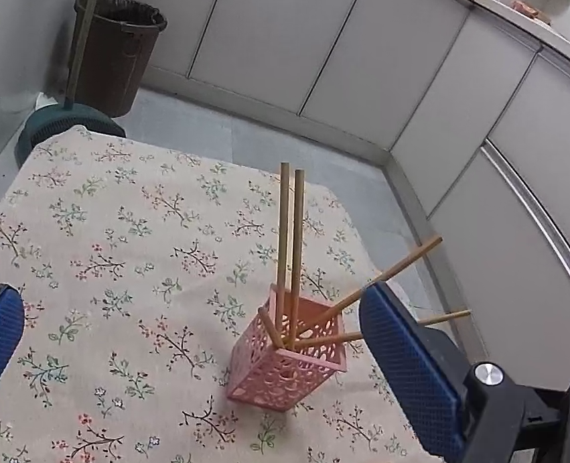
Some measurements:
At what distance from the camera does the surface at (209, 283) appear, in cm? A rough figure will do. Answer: It's about 48 cm away.
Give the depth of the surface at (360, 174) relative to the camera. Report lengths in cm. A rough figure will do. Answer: I'd say 151 cm.
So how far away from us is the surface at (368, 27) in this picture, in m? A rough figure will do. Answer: It's about 1.21 m away.
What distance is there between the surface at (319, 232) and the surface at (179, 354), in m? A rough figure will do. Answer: Somewhere around 0.32 m.
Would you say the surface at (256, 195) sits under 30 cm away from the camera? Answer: no
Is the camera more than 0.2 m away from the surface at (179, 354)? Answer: yes
